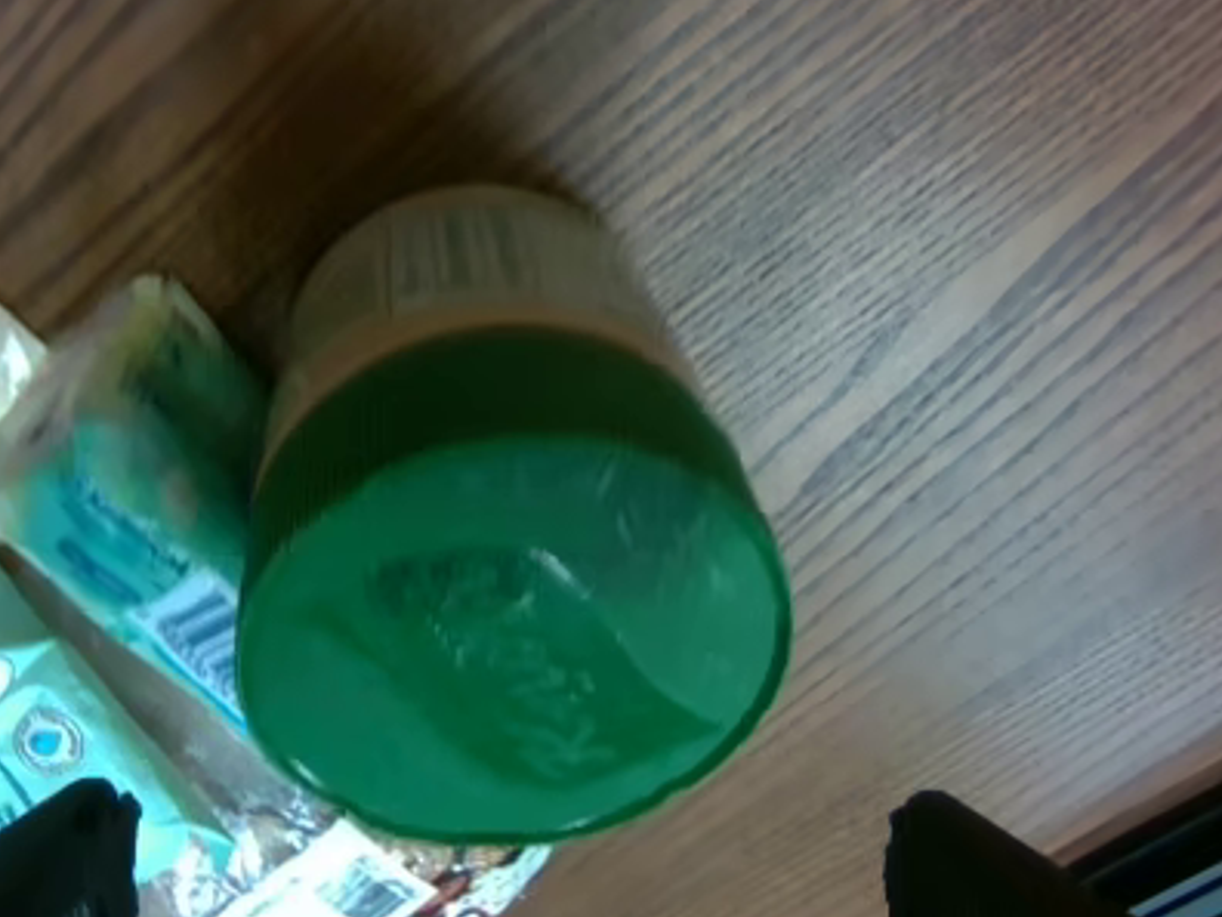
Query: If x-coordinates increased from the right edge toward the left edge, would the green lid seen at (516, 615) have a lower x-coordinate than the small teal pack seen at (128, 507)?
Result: yes
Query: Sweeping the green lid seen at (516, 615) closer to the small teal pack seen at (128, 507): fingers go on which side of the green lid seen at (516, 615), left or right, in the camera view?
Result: right
